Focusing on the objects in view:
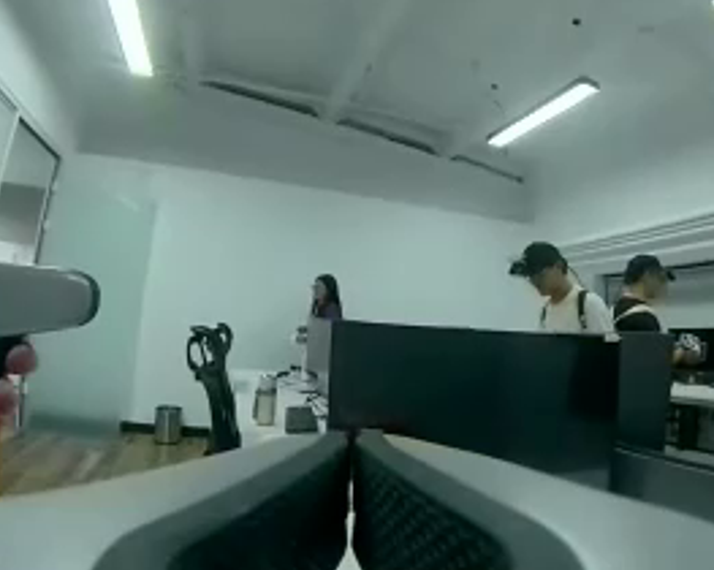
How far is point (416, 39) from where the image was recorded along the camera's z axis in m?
3.080

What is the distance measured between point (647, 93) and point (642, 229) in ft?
4.140

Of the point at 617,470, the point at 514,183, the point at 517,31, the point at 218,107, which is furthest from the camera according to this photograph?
the point at 514,183

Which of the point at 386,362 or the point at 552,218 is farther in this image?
the point at 552,218

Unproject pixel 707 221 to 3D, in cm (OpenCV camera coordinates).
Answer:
(278.8, -43.6, 264.3)

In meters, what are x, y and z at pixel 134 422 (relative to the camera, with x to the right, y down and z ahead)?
(-2.011, 1.283, 3.433)

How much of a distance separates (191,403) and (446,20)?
13.107 ft

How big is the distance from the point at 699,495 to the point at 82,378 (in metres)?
4.053

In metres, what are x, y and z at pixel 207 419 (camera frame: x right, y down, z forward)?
(-1.380, 1.270, 3.660)

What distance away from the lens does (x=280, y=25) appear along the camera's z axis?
3.089 meters

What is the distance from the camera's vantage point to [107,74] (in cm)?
356.4

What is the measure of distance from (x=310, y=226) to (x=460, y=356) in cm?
353.9

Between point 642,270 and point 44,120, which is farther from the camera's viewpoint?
point 44,120

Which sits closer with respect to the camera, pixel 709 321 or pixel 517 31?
pixel 517 31

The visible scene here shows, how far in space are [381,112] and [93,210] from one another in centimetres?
302.7

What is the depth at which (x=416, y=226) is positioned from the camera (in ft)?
15.122

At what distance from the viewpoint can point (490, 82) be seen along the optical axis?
3.496 meters

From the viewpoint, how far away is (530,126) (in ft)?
10.133

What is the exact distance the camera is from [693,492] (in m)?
0.502

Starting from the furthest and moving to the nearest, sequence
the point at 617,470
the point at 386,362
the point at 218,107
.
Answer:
the point at 218,107, the point at 386,362, the point at 617,470

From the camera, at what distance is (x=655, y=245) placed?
11.063 feet

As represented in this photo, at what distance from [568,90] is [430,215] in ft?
7.621

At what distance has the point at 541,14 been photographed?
8.289 feet
